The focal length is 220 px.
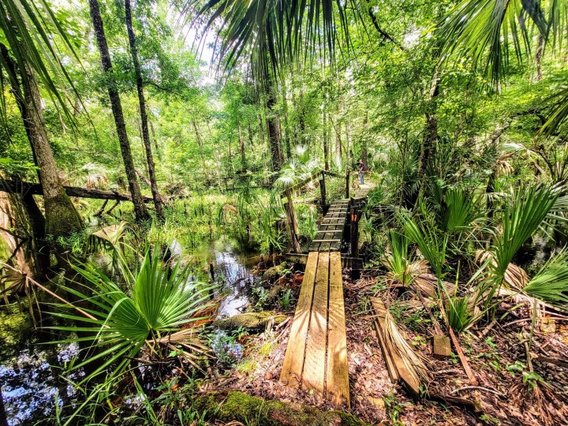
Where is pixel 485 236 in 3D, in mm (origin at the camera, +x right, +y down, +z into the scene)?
(3690, 426, 4117)

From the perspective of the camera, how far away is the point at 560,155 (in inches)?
148

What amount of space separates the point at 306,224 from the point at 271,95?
5.70m

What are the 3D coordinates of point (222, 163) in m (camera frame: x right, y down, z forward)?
(-5.52, -4.45, 20.30)

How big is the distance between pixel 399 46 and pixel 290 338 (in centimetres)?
477

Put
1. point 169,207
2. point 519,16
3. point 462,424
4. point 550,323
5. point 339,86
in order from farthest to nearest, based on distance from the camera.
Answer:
1. point 169,207
2. point 339,86
3. point 550,323
4. point 519,16
5. point 462,424

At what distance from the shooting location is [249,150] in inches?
808

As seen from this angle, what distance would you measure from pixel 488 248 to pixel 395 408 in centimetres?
270

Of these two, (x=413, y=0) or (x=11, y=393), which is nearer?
(x=11, y=393)

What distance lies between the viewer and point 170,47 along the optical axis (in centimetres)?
827

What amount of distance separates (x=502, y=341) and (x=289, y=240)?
4240 mm

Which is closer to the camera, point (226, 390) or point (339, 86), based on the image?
point (226, 390)

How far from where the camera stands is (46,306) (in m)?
4.12

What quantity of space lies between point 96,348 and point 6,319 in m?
2.18

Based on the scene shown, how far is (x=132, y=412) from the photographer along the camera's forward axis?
2.16m

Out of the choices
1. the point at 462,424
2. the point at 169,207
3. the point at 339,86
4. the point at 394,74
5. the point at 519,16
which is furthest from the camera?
the point at 169,207

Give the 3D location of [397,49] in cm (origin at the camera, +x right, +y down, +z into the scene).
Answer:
(196, -281, 387)

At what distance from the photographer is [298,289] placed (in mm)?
3938

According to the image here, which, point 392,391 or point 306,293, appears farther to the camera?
point 306,293

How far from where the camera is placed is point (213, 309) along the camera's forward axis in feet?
12.0

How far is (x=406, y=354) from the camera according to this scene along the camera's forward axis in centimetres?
205

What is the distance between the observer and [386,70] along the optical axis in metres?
3.59

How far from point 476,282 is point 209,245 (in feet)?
20.2
